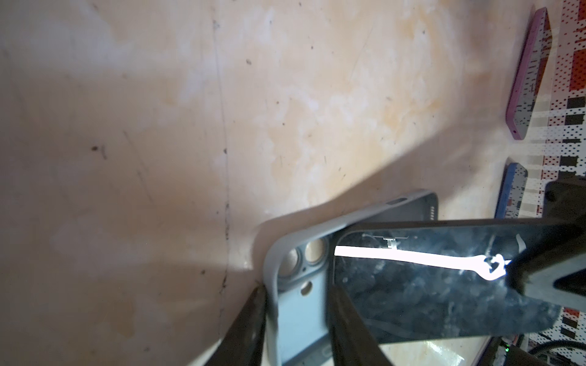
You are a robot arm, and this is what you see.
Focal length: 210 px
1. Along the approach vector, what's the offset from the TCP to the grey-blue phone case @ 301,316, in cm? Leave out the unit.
0.6
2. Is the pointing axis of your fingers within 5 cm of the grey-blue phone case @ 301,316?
yes
